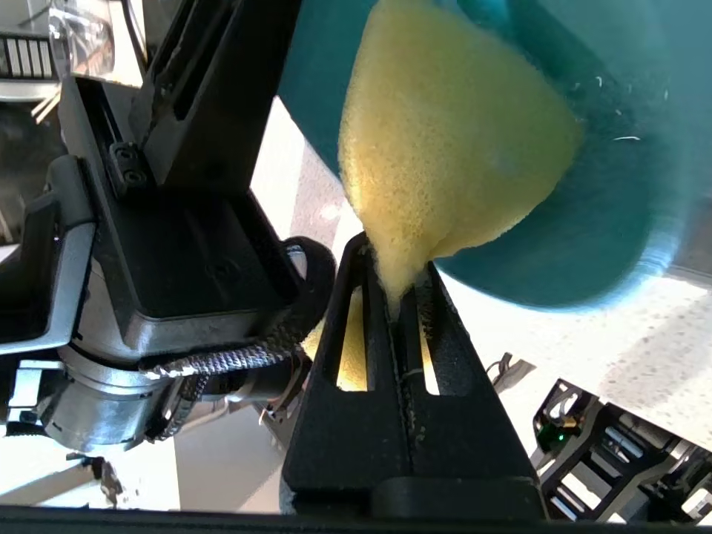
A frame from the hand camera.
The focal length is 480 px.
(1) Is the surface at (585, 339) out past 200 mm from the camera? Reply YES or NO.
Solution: YES
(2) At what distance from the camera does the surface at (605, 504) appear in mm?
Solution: 872
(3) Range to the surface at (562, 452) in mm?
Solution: 983
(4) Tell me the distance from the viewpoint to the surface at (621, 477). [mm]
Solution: 916
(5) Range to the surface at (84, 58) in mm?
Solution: 965
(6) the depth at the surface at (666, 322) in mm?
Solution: 295
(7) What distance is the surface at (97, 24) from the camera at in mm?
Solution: 940
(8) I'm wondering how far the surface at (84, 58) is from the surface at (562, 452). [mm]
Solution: 1278
